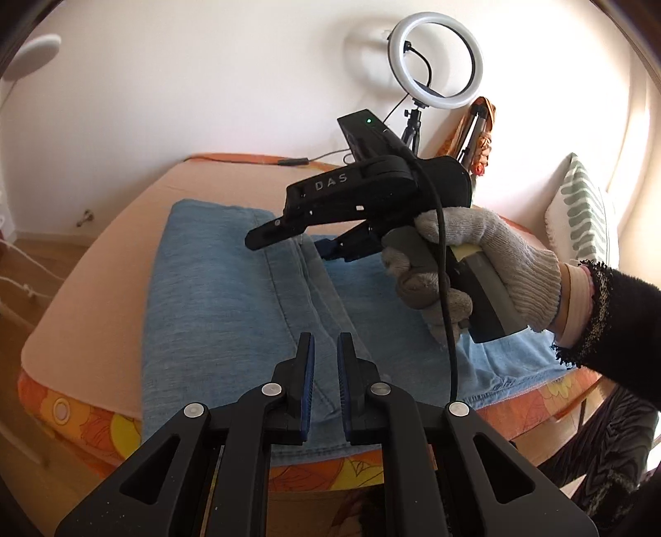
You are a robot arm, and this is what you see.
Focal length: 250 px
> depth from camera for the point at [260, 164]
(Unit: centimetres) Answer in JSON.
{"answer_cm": 49.1}
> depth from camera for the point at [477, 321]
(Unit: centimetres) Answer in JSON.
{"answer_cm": 14.2}
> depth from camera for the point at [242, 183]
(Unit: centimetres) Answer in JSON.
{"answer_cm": 40.3}
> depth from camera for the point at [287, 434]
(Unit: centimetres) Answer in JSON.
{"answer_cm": 6.6}
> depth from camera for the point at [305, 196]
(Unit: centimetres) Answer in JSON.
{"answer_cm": 15.5}
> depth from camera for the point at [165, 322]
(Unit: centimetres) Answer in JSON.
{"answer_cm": 15.5}
